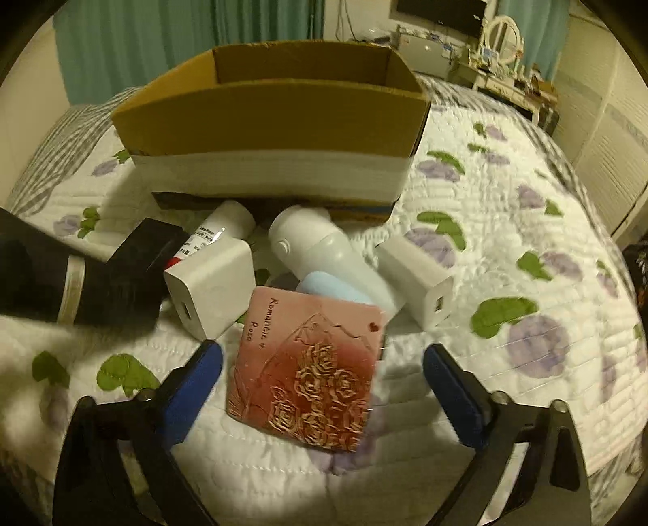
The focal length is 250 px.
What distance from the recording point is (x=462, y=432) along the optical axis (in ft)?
0.211

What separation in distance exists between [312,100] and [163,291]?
15.3cm

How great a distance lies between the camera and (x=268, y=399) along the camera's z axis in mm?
102

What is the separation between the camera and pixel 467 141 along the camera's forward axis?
0.278 meters

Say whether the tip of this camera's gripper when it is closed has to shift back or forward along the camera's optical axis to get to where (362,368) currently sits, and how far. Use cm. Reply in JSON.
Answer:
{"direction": "back", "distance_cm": 3.0}

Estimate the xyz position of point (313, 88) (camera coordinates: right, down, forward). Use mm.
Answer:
(-5, -93, 102)

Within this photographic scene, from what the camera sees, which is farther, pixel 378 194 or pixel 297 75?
pixel 297 75

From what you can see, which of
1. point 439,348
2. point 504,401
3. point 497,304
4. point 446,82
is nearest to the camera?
point 504,401

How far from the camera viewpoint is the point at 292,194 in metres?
0.170

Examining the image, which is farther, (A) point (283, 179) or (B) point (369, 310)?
(A) point (283, 179)

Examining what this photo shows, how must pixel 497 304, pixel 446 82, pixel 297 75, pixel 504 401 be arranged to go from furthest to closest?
pixel 446 82 → pixel 297 75 → pixel 497 304 → pixel 504 401

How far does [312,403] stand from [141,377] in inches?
4.07

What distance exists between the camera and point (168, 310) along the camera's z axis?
147 millimetres

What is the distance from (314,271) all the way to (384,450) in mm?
105

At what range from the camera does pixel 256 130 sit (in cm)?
12.4

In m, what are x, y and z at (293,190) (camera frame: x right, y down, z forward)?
(-0.021, -0.057, 0.167)

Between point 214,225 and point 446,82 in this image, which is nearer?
point 214,225

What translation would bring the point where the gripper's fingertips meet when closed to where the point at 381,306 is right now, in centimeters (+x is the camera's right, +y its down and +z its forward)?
(3.1, -1.7, 0.7)

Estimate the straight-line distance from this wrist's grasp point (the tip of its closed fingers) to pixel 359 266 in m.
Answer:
0.049

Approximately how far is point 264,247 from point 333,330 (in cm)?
10.1

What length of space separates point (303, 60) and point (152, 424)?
1.093 feet

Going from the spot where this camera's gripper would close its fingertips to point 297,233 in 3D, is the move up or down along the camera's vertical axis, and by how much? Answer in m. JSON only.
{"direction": "up", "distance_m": 0.060}

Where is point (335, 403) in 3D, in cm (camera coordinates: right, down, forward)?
(0.5, 5.6, 9.6)

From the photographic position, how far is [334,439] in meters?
0.091

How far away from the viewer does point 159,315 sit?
14.4 centimetres

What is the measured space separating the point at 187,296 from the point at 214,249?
0.034m

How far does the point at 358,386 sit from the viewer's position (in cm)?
9.7
